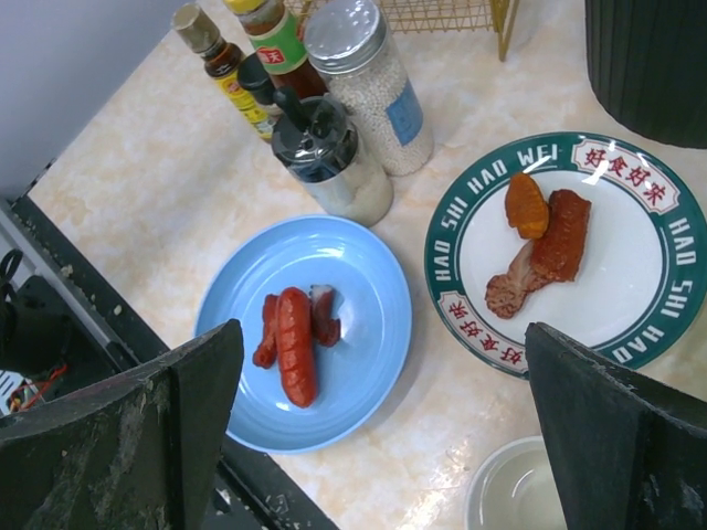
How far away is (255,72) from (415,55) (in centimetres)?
17.6

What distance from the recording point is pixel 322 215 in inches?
16.62

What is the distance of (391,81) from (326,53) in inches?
2.11

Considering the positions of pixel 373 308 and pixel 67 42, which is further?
pixel 67 42

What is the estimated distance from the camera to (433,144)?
0.44 m

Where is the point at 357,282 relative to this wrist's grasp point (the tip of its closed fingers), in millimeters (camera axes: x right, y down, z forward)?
(-5, -7, 261)

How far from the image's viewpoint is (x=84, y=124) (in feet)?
2.39

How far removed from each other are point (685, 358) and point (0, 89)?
80.5cm

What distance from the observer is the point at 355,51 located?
1.028 ft

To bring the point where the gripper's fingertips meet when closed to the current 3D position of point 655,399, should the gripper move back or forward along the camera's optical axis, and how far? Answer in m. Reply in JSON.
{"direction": "back", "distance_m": 0.066}

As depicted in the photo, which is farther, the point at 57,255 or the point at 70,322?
the point at 57,255

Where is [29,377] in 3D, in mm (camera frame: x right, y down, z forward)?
(-321, 112, 500)

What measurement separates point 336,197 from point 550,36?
26.1cm

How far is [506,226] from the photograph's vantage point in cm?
37.6

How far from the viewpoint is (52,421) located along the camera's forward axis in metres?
0.08

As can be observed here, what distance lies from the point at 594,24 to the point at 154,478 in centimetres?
38.6

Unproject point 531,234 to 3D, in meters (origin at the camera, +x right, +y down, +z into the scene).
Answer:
(0.131, -0.022, 0.339)

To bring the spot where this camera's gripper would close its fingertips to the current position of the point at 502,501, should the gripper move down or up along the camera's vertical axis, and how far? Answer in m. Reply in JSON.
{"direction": "down", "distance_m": 0.113}

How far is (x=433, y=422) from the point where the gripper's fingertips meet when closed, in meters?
0.23

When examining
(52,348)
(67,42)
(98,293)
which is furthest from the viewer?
(67,42)

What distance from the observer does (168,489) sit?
102 mm

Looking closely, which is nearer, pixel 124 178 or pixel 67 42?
pixel 124 178

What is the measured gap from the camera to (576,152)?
36.8 centimetres

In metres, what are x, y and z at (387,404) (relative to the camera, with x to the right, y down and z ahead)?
(0.027, 0.109, 0.371)

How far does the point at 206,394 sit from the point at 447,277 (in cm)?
27.5

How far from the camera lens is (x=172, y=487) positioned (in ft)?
0.34

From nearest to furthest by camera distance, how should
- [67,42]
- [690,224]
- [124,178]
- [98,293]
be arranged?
[690,224] < [98,293] < [124,178] < [67,42]
